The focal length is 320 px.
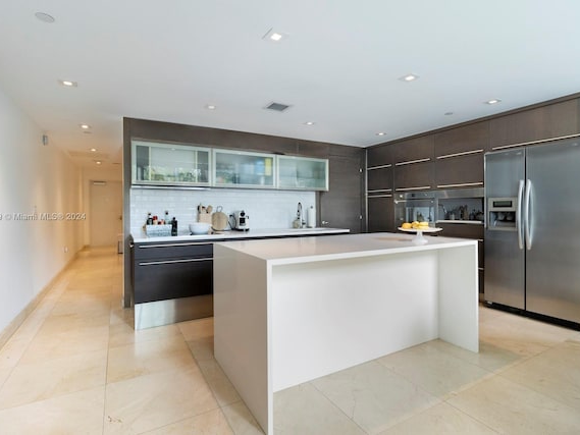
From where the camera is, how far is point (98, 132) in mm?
4693

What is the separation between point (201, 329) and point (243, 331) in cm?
148

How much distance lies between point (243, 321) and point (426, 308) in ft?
6.02

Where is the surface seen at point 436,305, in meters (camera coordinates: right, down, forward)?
(1.39, 0.83, 3.06)

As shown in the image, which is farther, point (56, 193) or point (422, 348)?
point (56, 193)

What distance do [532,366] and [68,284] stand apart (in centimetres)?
606

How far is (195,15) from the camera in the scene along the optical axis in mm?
1917

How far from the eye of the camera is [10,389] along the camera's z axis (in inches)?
84.0

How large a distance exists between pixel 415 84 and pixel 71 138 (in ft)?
16.6

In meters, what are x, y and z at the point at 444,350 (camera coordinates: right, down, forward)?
(1.34, 1.16, 2.81)

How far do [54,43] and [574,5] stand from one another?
331 cm

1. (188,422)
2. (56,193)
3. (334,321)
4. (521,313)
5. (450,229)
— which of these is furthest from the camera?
(56,193)

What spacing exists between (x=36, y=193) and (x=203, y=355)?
3242 millimetres

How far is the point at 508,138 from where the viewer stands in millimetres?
3824

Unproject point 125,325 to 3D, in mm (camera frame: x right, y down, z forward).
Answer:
(-1776, 1167, 3387)

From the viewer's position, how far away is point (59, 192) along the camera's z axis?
5.58 meters

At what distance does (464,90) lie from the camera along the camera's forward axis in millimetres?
3161

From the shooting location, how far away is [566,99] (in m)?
3.33

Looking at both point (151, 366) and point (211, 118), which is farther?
point (211, 118)

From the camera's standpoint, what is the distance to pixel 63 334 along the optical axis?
122 inches

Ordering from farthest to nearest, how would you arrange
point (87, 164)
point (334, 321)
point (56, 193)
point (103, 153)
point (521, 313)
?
point (87, 164) > point (103, 153) > point (56, 193) > point (521, 313) > point (334, 321)

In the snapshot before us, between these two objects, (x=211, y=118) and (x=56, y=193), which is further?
(x=56, y=193)

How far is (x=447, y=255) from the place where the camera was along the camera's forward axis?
9.79 feet
